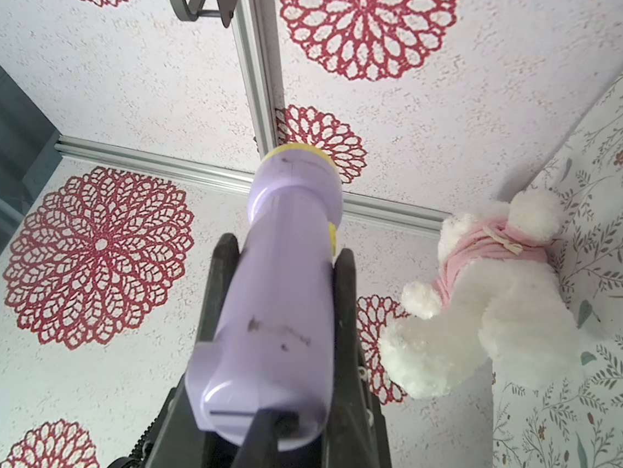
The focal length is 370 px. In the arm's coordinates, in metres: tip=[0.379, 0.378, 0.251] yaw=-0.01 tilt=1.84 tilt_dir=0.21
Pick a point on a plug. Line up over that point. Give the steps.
Plug: at (237, 400)
Spot straight below the gripper: (305, 429)
Gap right in the picture ≈ -0.004 m
Gap up in the picture ≈ -0.013 m (as if seen from straight overhead; perspective puts the point's pixel above the landing spot)
Picture right, in the arm's axes = (cos(yaw), sin(yaw)) = (cos(-0.01), sin(-0.01)) = (1.000, -0.010)
Picture up, in the arm's axes = (-sin(yaw), cos(yaw)) = (0.010, 1.000)
Move = gap right * picture right + gap up * picture up = -0.004 * (1.000, -0.010) + (-0.013) * (0.010, 1.000) = (-0.004, -0.013) m
New position = tip + move = (0.379, 0.378) + (-0.004, -0.013) = (0.375, 0.365) m
Length of the move = sqrt((-0.004)^2 + (-0.013)^2) = 0.014 m
Lined up already (within 0.02 m)? 0.014 < 0.02, so yes
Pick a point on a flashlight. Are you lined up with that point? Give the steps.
Flashlight: at (281, 296)
Spot straight below the gripper: (305, 429)
Gap right in the picture ≈ 0.021 m (as if seen from straight overhead; perspective puts the point's pixel left of the landing spot)
Gap up in the picture ≈ -0.021 m (as if seen from straight overhead; perspective puts the point's pixel above the landing spot)
Picture right, in the arm's axes = (cos(yaw), sin(yaw)) = (cos(-0.01), sin(-0.01)) = (1.000, -0.010)
Picture up, in the arm's axes = (-sin(yaw), cos(yaw)) = (0.010, 1.000)
Move = gap right * picture right + gap up * picture up = 0.021 * (1.000, -0.010) + (-0.021) * (0.010, 1.000) = (0.021, -0.021) m
New position = tip + move = (0.379, 0.378) + (0.021, -0.021) = (0.400, 0.357) m
Length of the move = sqrt(0.021^2 + (-0.021)^2) = 0.030 m
Lined up (within 0.02 m)? 0.030 >= 0.02, so no
